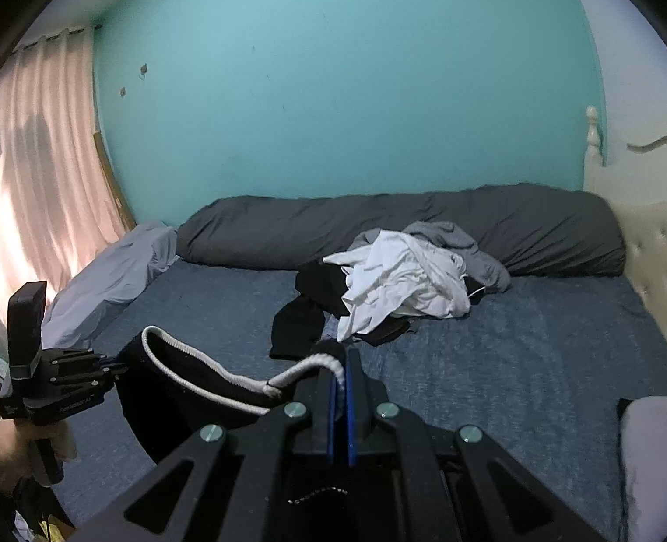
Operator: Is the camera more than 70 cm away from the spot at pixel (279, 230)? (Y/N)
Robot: Y
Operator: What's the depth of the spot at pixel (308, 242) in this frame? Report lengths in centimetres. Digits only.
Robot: 83.4
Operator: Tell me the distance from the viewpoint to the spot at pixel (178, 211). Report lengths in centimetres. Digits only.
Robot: 133.3
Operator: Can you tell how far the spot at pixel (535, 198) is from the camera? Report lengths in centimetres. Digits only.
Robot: 61.9
